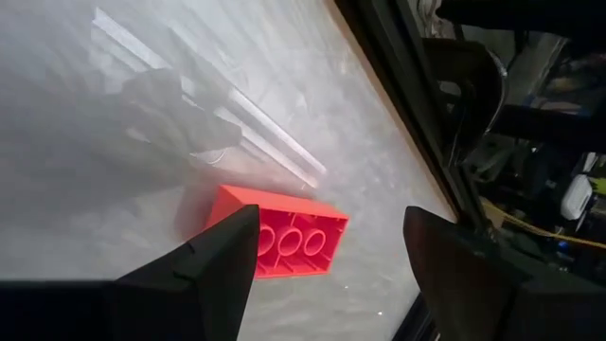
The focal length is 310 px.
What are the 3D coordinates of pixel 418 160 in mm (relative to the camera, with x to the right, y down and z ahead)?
(85, -8, 228)

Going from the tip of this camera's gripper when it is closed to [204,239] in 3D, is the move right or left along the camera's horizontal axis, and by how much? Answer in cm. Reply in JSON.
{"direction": "left", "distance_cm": 3.6}

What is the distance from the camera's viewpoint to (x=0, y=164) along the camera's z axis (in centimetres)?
8.4

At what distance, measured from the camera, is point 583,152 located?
1281mm

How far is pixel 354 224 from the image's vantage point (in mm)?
201

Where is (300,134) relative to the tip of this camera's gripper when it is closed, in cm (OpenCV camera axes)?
(-1.2, -3.6, 3.9)

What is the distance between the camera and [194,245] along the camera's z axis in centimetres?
7.4

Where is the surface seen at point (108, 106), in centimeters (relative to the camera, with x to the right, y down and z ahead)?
(-6.1, -2.0, 9.5)

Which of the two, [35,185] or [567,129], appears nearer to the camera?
[35,185]

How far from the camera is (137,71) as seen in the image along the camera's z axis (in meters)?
0.097

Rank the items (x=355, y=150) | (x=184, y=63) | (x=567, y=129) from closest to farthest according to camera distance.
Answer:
1. (x=184, y=63)
2. (x=355, y=150)
3. (x=567, y=129)

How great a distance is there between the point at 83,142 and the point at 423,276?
4.40 inches

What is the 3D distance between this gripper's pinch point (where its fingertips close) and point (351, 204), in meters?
0.085

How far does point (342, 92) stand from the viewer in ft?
0.515

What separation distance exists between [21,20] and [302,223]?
118mm

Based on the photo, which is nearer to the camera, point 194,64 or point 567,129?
point 194,64

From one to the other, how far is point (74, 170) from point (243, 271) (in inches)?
2.46

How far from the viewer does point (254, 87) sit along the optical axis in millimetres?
125

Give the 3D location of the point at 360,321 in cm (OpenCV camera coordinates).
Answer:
(4.7, 12.4, 25.1)

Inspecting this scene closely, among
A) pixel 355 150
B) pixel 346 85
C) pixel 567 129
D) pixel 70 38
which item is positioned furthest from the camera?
pixel 567 129

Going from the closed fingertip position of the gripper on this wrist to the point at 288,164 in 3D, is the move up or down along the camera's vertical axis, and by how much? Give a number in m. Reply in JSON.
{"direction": "up", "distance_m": 0.022}

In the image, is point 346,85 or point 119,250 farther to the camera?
point 346,85

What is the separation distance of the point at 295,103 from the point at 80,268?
10.4 centimetres

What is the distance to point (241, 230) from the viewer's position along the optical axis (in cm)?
8.4

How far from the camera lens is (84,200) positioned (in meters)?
0.099

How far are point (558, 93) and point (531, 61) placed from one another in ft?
1.295
